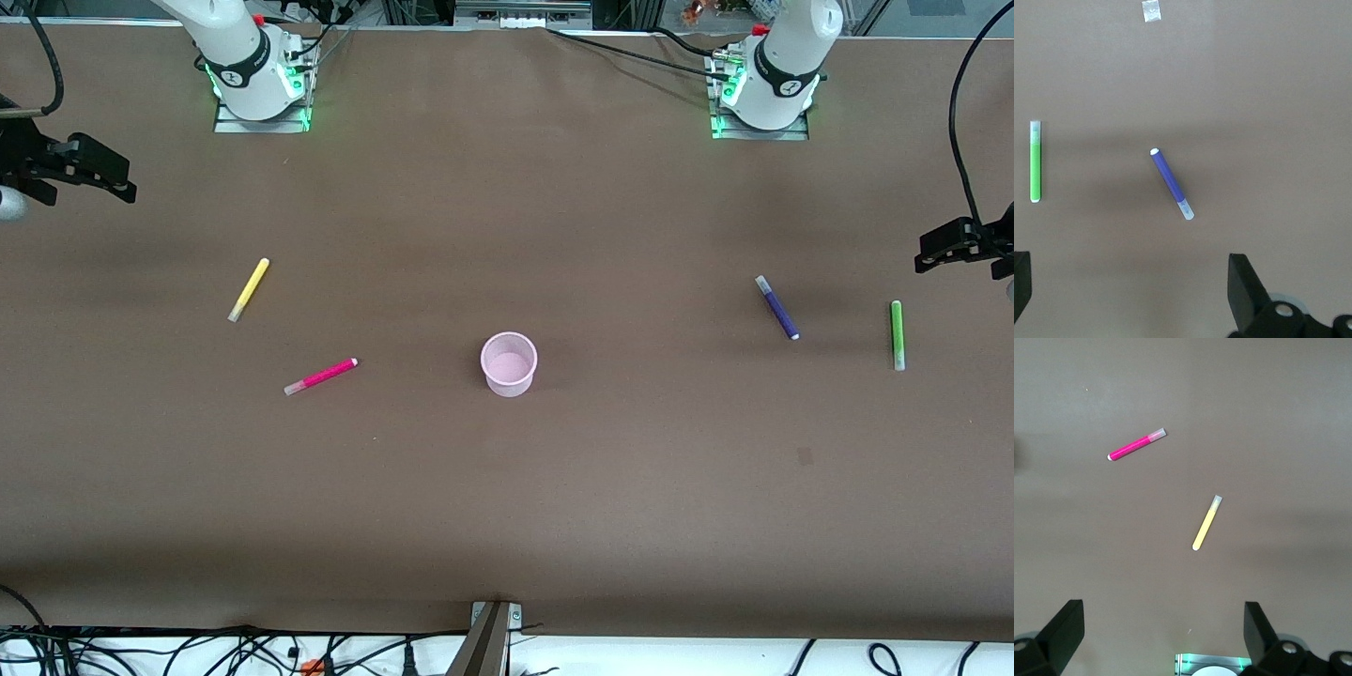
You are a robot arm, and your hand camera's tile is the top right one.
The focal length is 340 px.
Query: To center the gripper on the green pen at column 1034, row 161, go left or right?
Result: left
Query: How much farther forward along the gripper's pointing direction is the purple pen at column 1171, row 183 than the fingertips? Use centimeters. Just the number.
Result: 36.7
Query: Sideways distance, fingertips to the purple pen at column 1171, row 183? Use centimeters.
Result: right: 4.0
Query: Along the line the hand is pointing, how far ahead of the fingertips does the green pen at column 1034, row 161 lie? Use centimeters. Just the number.
Result: 35.6
